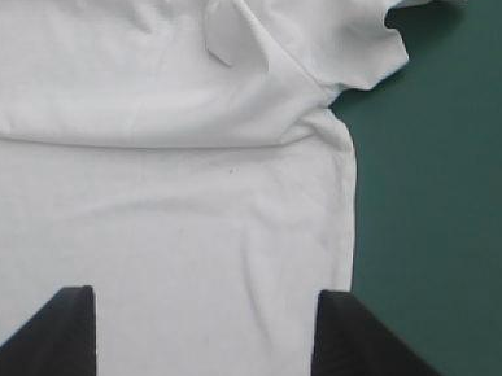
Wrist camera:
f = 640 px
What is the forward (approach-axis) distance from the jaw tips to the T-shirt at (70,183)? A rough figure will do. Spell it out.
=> Thirty-five centimetres.
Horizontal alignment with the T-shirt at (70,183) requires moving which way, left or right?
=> Left.
